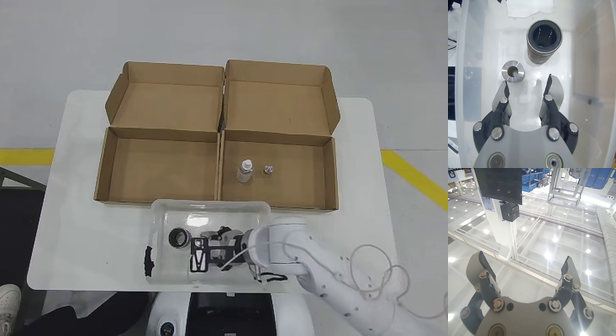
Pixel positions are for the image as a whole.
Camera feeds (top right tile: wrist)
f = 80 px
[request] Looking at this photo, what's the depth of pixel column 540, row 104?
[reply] 181 millimetres
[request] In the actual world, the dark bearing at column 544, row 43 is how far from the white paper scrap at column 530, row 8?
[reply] 106 millimetres
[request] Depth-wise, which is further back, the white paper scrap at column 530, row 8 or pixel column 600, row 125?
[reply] the white paper scrap at column 530, row 8
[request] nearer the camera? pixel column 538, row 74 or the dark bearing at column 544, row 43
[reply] the dark bearing at column 544, row 43
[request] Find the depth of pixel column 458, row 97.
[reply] 78 millimetres
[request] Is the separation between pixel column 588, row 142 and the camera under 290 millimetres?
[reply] yes
